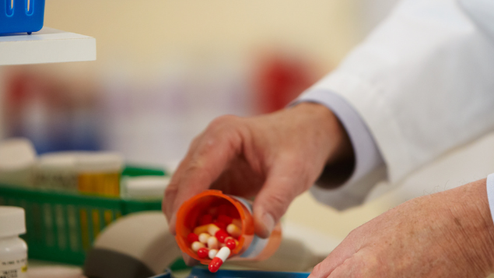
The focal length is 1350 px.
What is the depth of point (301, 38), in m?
2.94
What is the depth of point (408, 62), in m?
1.44
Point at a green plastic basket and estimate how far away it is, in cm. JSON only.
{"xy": [53, 214], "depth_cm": 139.6}
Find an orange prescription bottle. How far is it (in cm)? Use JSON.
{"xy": [232, 211], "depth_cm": 122.4}
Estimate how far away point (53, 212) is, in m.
1.40
